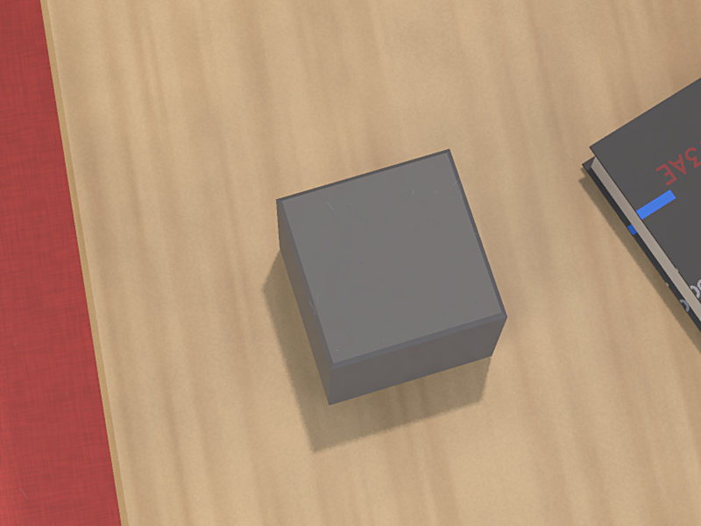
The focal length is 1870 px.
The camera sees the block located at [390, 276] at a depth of 18 inches.
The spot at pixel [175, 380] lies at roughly 19 inches from the camera.
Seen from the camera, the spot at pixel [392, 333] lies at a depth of 18 inches.
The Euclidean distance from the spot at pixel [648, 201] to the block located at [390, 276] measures 3 inches.
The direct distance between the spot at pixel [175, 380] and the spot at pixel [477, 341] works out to 3 inches.
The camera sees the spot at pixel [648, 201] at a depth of 19 inches.
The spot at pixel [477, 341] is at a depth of 19 inches.
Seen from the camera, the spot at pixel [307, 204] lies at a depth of 18 inches.
